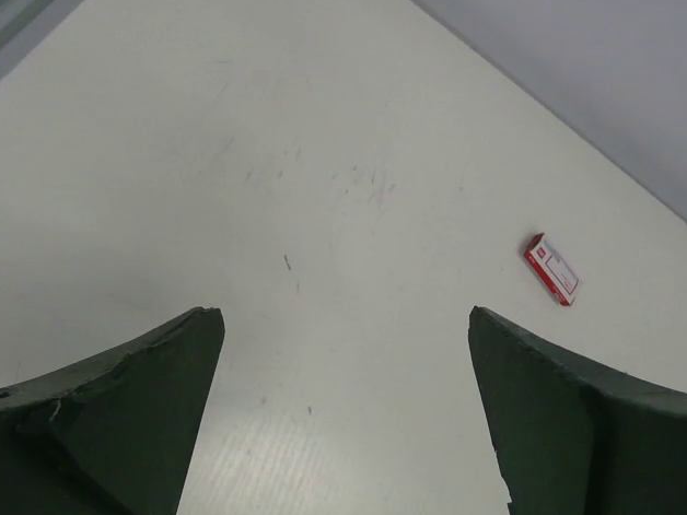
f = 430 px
The z-distance from the camera to the point at (x=477, y=42) is 498mm.
The additional distance from the camera to the point at (x=380, y=486), beyond the point at (x=69, y=375), is 232mm.
distance from the point at (x=421, y=411) to the point at (x=477, y=42) is roughly 416mm
Along the camera's viewing axis, the point at (x=151, y=72) is 329mm out.
Comparing how far the point at (x=392, y=79) and the point at (x=421, y=411) are from the camera, the farther is the point at (x=392, y=79).
The Euclidean distance from the point at (x=380, y=486) to the point at (x=69, y=375) measures 287mm.
